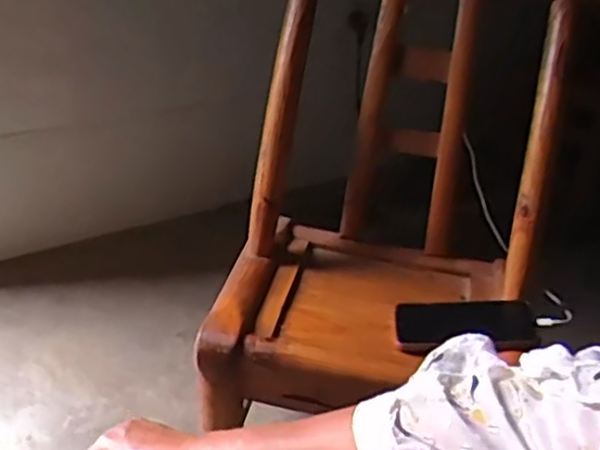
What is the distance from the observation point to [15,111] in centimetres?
145.0

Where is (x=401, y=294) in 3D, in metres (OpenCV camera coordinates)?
(0.131, 0.089, 0.916)

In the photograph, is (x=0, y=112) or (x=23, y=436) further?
(x=0, y=112)

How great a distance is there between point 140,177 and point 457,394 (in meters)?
1.275

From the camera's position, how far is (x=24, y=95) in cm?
142.3

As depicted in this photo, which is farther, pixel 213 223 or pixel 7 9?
pixel 213 223

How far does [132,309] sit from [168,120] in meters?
0.387

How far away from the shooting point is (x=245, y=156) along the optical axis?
1537 mm

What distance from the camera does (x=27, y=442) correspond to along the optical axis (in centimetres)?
106.1

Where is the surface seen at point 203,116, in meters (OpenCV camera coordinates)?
(-0.192, -0.216, 1.437)

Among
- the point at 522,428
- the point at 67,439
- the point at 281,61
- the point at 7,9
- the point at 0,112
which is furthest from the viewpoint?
the point at 0,112

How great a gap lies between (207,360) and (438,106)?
481mm

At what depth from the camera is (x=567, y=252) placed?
1558 mm

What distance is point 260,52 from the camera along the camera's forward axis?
1.257m

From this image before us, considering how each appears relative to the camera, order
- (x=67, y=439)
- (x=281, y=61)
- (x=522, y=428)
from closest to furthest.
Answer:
(x=522, y=428)
(x=281, y=61)
(x=67, y=439)

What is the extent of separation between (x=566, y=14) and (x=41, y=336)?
96.1 centimetres

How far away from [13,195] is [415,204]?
0.879 m

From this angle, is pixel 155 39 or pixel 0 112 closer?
pixel 155 39

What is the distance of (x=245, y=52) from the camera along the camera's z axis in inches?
49.70

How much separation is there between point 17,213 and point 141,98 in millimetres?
453

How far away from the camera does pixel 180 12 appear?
46.97 inches

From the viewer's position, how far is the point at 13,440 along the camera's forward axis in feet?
3.533

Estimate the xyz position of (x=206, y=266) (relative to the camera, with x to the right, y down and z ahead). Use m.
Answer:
(-0.191, 0.085, 1.482)
